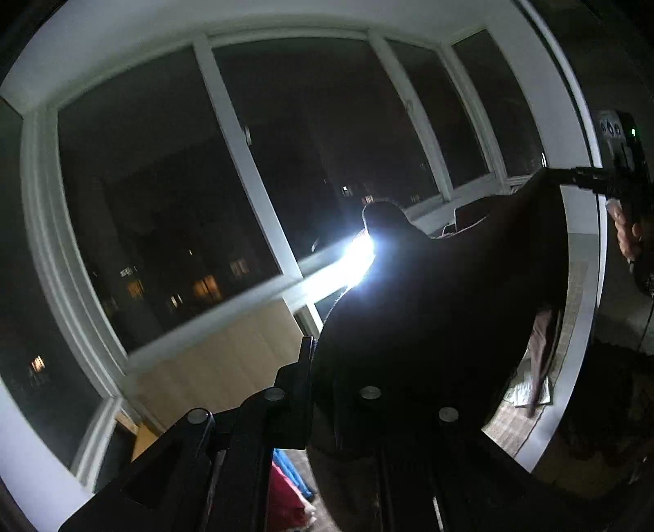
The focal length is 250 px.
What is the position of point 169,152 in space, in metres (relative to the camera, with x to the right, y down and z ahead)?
(-0.466, -0.369, 0.580)

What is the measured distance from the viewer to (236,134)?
0.667 meters

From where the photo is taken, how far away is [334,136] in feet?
2.804

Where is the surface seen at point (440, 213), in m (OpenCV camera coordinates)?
(0.553, -0.299, 1.089)

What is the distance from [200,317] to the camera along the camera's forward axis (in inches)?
26.29

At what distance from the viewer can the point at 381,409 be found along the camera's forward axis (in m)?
0.064

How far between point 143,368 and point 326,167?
0.901 m

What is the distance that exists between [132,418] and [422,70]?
2.075 metres

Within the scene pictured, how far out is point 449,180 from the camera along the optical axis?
111.8 centimetres

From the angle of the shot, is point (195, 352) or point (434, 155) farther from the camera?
point (434, 155)

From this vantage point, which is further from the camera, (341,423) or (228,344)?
(228,344)

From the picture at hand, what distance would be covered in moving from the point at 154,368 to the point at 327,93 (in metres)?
1.141

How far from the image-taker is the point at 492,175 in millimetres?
1315

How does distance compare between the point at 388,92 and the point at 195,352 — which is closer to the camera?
the point at 195,352

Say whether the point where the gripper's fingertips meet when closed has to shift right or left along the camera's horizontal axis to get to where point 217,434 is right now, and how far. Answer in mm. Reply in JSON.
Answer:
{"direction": "left", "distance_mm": 30}

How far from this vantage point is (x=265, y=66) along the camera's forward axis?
692 millimetres

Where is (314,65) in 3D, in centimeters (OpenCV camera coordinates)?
(-4.2, -87.9, 77.7)

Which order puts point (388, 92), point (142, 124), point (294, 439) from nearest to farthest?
point (294, 439)
point (142, 124)
point (388, 92)

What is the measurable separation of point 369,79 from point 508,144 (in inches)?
43.91

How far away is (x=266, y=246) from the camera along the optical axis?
2.477 feet

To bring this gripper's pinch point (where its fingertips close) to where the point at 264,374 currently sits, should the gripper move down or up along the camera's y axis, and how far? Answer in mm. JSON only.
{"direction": "down", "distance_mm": 267}

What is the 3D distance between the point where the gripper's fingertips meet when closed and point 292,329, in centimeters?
65.8

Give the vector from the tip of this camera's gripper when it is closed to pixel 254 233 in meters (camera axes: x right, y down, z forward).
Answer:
(-0.212, -0.164, 0.604)

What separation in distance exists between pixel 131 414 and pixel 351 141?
1232 mm

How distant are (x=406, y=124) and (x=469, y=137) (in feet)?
1.873

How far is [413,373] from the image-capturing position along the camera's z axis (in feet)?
0.288

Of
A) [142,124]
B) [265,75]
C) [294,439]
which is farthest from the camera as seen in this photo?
[265,75]
